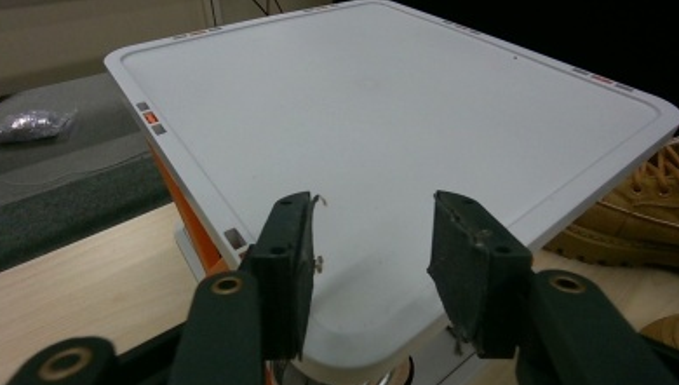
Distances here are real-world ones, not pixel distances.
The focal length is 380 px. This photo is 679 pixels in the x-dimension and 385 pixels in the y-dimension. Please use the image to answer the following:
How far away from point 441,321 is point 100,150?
1.691 meters

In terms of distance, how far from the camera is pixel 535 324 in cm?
6.4

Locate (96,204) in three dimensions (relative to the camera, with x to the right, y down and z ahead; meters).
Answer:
(-0.808, 0.041, 1.255)

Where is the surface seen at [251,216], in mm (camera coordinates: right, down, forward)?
(-32, 9, 140)

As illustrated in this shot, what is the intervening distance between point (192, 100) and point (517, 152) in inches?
6.59

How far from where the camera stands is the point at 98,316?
0.292 meters

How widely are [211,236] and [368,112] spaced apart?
103 millimetres

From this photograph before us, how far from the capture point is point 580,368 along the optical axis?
1.94 inches

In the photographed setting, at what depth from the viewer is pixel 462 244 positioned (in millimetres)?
81

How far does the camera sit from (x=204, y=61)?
24.0 cm

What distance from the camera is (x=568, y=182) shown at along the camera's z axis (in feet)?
0.514

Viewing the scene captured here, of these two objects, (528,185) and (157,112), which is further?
(157,112)

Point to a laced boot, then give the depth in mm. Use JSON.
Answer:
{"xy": [660, 202], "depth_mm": 291}

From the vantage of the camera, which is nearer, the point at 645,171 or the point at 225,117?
the point at 225,117

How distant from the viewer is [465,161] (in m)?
0.169

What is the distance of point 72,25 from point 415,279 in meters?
1.430

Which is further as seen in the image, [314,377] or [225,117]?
[225,117]

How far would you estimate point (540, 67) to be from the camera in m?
0.244
